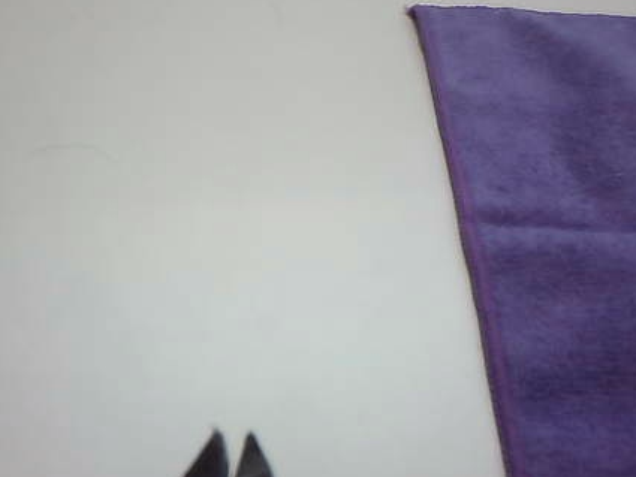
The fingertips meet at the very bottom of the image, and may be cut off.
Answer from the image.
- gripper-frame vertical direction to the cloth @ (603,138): Down
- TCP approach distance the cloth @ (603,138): 7.2 inches
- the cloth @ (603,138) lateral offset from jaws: Right: 5.0 inches
